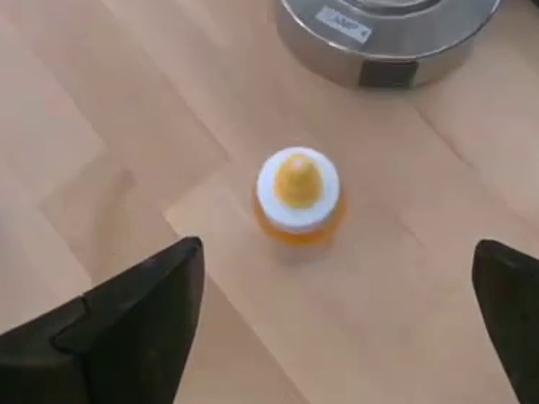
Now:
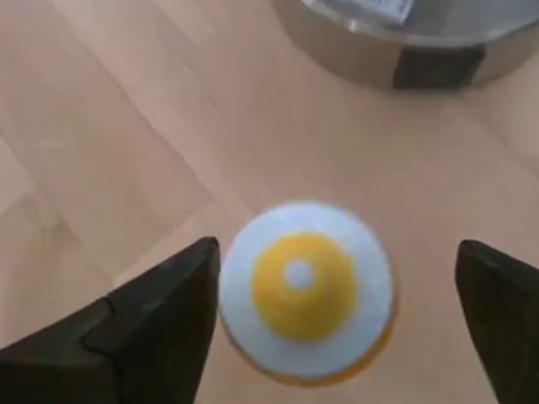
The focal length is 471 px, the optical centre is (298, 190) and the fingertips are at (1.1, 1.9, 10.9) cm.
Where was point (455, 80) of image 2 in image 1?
[400, 83]
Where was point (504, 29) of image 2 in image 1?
[432, 50]
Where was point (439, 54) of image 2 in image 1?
[389, 65]
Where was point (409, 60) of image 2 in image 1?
[368, 68]
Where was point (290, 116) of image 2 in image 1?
[286, 103]
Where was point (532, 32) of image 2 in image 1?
[451, 52]
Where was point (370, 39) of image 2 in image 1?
[342, 54]
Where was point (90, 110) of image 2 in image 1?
[142, 92]
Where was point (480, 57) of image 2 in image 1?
[415, 68]
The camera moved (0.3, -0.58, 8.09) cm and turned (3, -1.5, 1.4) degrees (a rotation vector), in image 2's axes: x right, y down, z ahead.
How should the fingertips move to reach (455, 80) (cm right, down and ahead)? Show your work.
Same point in image 1: (400, 83)
Lens distortion: small
With the camera's turn undone = (400, 83) rotated by (-3, 1.5, -1.4) degrees = (409, 106)
Disparity in x = 409 - 455 = -46 px
Pixels from centre = 409 - 298 = 111 px
Depth = (focal length * move right - pixels from centre * move ahead) / disparity = (471 * 0.3 - 111 * 8.09) / (-46) = (141.3 - 897.99) / (-46) = -756.69 / (-46) = 16.4 cm
Right of the camera = (x - centre x) * depth / focal length = (455 - 298) * 16.4 / 471 = 5.5 cm
Down from the camera = (y - centre y) * depth / focal length = (80 - 190) * 16.4 / 471 = -3.8 cm
From the fingertips = (right, down, depth) - fingertips = (5.5, -3.8, 16.4) - (1.1, 1.9, 10.9) = (4.4, -5.7, 5.5) cm
Between the fingers? no
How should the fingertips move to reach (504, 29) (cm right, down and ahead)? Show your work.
Same point in image 1: (432, 50)
Lens distortion: small
With the camera's turn undone = (432, 50) rotated by (-3, 1.5, -1.4) degrees = (440, 72)
Disparity in x = 440 - 504 = -64 px
Pixels from centre = 440 - 298 = 142 px
Depth = (focal length * move right - pixels from centre * move ahead) / disparity = (471 * 0.3 - 142 * 8.09) / (-64) = (141.3 - 1148.78) / (-64) = -1007.48 / (-64) = 15.7 cm
Right of the camera = (x - centre x) * depth / focal length = (504 - 298) * 15.7 / 471 = 6.9 cm
Down from the camera = (y - centre y) * depth / focal length = (29 - 190) * 15.7 / 471 = -5.4 cm
From the fingertips = (right, down, depth) - fingertips = (6.9, -5.4, 15.7) - (1.1, 1.9, 10.9) = (5.8, -7.3, 4.8) cm
Between the fingers? no
